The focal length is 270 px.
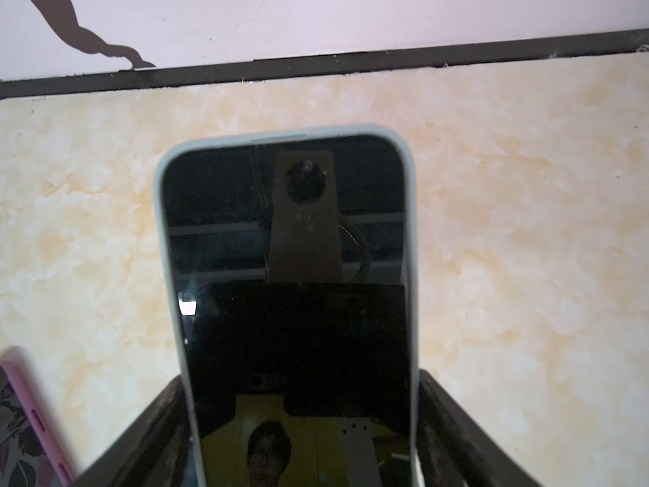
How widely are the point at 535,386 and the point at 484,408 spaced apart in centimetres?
3.9

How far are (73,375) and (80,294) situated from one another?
0.057 metres

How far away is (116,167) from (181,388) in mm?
228

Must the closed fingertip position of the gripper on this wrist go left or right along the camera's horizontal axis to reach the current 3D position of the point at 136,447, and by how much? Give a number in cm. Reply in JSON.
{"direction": "left", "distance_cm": 3.4}

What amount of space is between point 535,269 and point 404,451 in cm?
19.7

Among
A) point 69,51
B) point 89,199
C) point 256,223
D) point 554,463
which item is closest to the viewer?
point 256,223

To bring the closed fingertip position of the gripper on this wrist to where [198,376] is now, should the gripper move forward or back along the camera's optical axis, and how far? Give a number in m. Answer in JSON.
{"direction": "back", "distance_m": 0.018}

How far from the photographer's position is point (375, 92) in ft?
0.816

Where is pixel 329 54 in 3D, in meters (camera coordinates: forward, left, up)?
(0.272, -0.004, 0.180)

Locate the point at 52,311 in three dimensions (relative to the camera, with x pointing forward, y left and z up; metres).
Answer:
(0.203, 0.218, -0.051)

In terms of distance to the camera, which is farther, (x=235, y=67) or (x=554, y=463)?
(x=235, y=67)

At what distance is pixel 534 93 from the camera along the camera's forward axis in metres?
0.253

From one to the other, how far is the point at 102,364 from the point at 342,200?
0.766 ft

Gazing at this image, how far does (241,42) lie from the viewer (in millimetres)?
258

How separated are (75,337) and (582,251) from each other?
0.397 meters

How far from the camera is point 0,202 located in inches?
8.53

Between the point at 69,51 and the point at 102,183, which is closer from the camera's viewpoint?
the point at 102,183

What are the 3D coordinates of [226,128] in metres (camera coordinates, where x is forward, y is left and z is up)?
(0.237, 0.090, 0.098)

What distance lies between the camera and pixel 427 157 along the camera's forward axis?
0.238 meters

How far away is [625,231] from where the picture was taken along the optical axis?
232 millimetres

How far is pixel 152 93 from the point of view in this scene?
0.793 feet

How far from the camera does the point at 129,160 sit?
22.8 centimetres

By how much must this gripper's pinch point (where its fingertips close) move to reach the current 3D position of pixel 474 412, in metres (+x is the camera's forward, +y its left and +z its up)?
(0.107, -0.112, -0.062)

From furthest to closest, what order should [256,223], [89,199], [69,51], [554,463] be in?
1. [69,51]
2. [89,199]
3. [554,463]
4. [256,223]

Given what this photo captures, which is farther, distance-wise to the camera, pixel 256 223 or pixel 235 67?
pixel 235 67

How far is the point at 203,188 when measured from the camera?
0.074 metres

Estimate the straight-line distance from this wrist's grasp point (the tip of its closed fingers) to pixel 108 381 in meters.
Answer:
0.189
